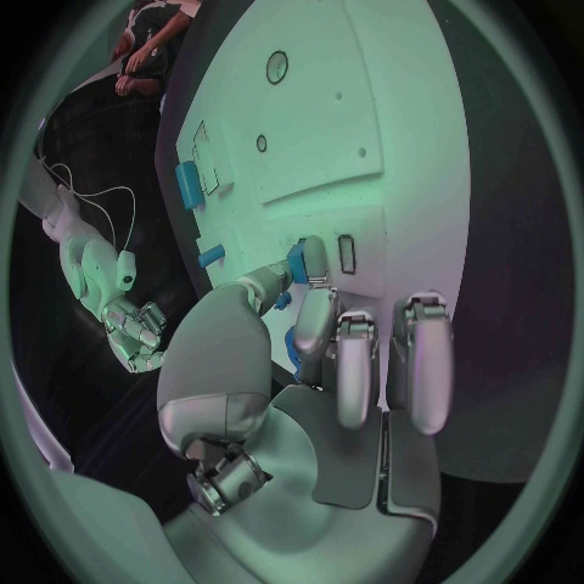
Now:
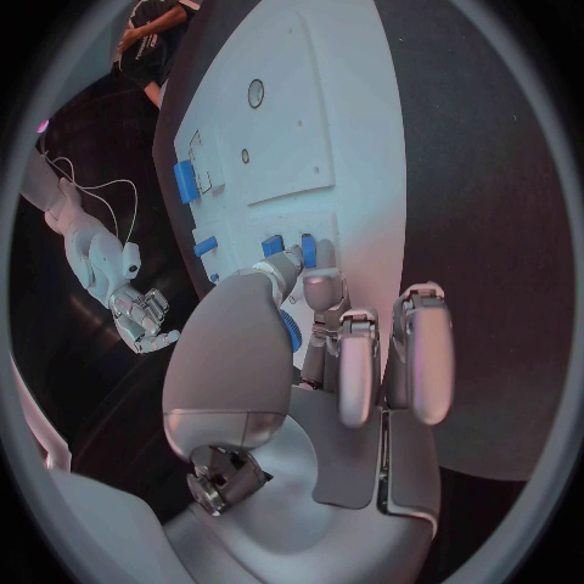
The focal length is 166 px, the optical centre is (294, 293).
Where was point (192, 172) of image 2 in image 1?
[196, 172]
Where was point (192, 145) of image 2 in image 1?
[196, 141]
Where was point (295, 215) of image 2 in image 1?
[329, 212]
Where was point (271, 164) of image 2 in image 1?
[298, 149]
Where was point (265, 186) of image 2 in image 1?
[289, 177]
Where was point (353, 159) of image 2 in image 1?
[407, 142]
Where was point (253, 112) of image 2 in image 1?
[273, 89]
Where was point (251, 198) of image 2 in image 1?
[268, 195]
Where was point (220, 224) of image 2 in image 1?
[229, 230]
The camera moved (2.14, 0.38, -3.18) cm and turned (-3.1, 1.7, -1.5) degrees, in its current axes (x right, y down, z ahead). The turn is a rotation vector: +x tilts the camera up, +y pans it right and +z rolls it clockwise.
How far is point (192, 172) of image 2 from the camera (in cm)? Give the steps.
In image 1: (196, 172)
Lens distortion: too large to triangulate
Estimated depth ≈ 21.8 cm
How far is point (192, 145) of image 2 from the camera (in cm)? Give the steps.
In image 1: (196, 141)
Lens distortion: too large to triangulate
Estimated depth ≈ 16.8 cm
